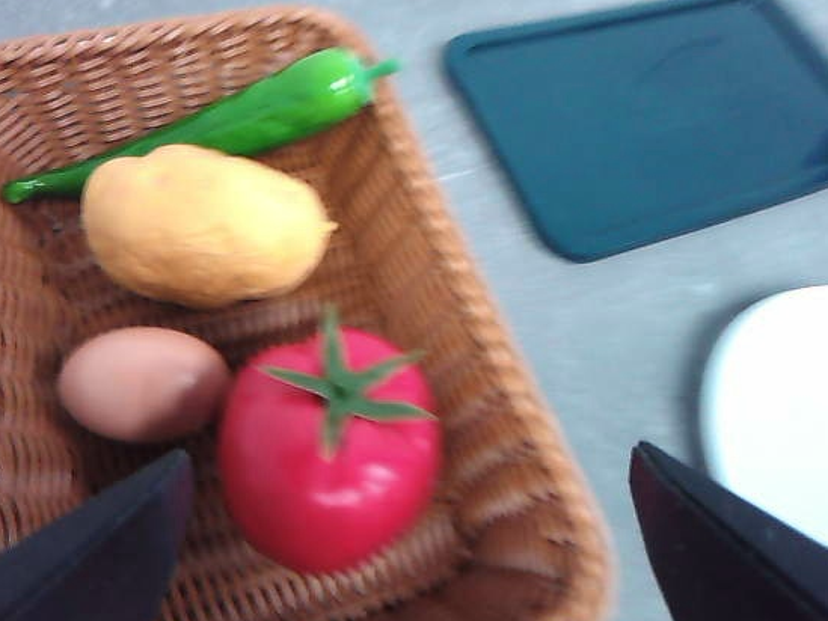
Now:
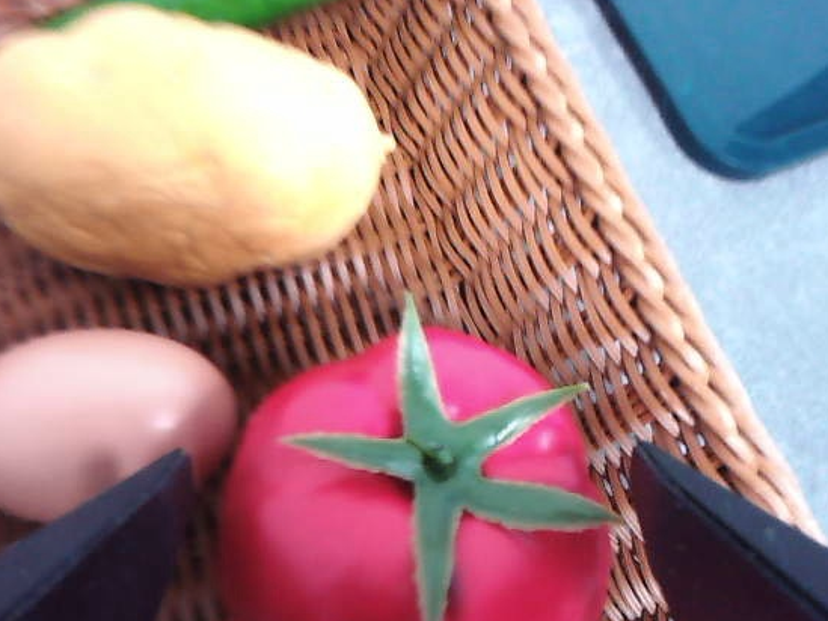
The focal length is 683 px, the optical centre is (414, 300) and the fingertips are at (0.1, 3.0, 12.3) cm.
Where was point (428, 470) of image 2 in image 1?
[337, 394]
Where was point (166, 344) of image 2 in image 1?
[192, 336]
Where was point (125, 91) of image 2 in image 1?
[176, 190]
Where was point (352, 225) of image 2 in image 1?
[307, 274]
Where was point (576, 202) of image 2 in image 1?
[441, 264]
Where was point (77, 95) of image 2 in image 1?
[149, 192]
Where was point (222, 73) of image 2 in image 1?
[231, 183]
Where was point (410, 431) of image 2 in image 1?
[328, 375]
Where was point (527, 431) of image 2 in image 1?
[394, 380]
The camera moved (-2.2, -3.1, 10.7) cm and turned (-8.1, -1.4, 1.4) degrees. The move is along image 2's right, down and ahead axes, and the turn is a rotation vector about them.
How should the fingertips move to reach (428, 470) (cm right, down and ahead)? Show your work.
In image 1: (337, 394)
Lens distortion: small
Corrected for the turn = (337, 394) rotated by (8.1, 1.4, -1.4) degrees = (356, 298)
Disparity in y = 298 − 470 = -172 px
Pixels from centre = 298 − 300 = -2 px
Depth = (focal length × move down − pixels from centre × move ahead) ÷ disparity = (683 × (-3.1) − (-2) × 10.7) ÷ (-172) = (-2117.3 − (-21.4)) ÷ (-172) = -2095.9 ÷ (-172) = 12.2 cm
Right of the camera = (x − centre x) × depth ÷ focal length = (428 − 414) × 12.2 ÷ 683 = 0.3 cm
Down from the camera = (y − centre y) × depth ÷ focal length = (470 − 300) × 12.2 ÷ 683 = 3.0 cm
Offset = (right, down, depth) − fingertips = (0.3, 3.0, 12.2) − (0.1, 3.0, 12.3) = (0.2, 0.0, -0.1) cm
If I closed now, would that point be between the fingertips? yes
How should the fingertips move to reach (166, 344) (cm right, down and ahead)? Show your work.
In image 1: (192, 336)
Lens distortion: small
Corrected for the turn = (192, 336) rotated by (8.1, 1.4, -1.4) degrees = (210, 245)
Disparity in y = 245 − 344 = -99 px
Pixels from centre = 245 − 300 = -55 px
Depth = (focal length × move down − pixels from centre × move ahead) ÷ disparity = (683 × (-3.1) − (-55) × 10.7) ÷ (-99) = (-2117.3 − (-588.5)) ÷ (-99) = -1528.8 ÷ (-99) = 15.4 cm
Right of the camera = (x − centre x) × depth ÷ focal length = (166 − 414) × 15.4 ÷ 683 = -5.6 cm
Down from the camera = (y − centre y) × depth ÷ focal length = (344 − 300) × 15.4 ÷ 683 = 1.0 cm
Offset = (right, down, depth) − fingertips = (-5.6, 1.0, 15.4) − (0.1, 3.0, 12.3) = (-5.7, -2.0, 3.1) cm
If I closed now, would that point be between the fingertips? no
